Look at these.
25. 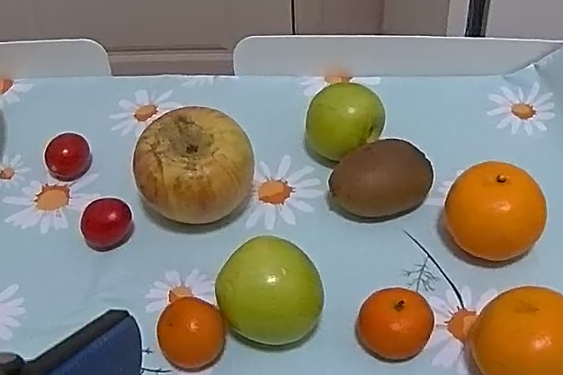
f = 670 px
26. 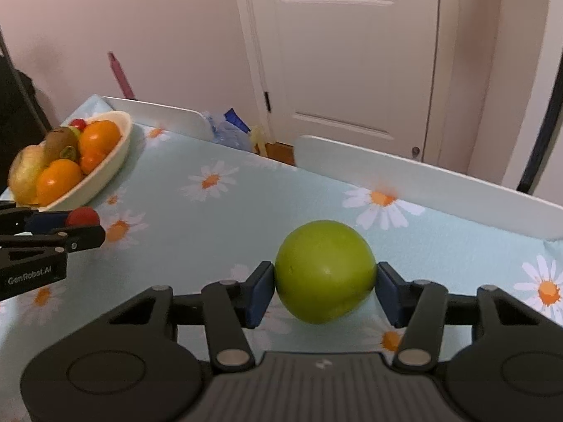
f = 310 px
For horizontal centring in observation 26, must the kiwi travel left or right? Right
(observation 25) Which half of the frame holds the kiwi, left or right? Right
